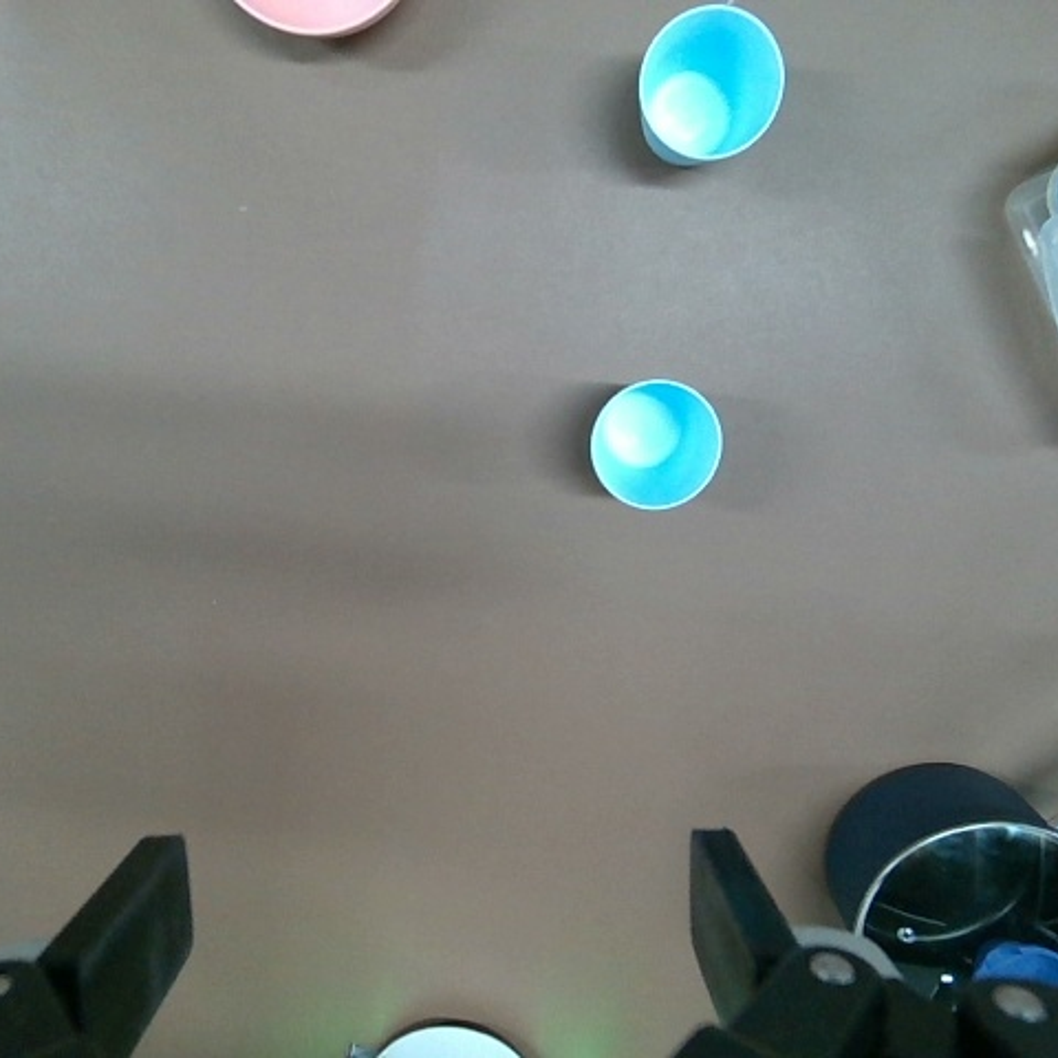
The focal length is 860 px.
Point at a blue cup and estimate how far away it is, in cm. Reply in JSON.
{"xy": [710, 67], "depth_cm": 51.2}
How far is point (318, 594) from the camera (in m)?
0.627
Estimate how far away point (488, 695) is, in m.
0.636
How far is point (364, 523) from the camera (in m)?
0.611
